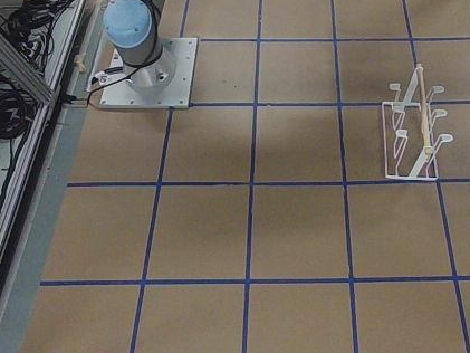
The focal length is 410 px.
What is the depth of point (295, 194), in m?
1.047
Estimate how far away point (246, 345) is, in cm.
88.2
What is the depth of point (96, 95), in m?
1.190
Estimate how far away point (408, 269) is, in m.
0.953
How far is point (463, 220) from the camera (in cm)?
100.7
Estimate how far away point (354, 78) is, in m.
1.220
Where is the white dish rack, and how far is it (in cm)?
(413, 145), 110.7 cm
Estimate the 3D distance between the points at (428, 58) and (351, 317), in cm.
77.2
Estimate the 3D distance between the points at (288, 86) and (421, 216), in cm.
51.2
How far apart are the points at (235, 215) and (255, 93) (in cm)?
36.5
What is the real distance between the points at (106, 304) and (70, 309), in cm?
7.8
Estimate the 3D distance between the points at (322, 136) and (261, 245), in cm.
32.8
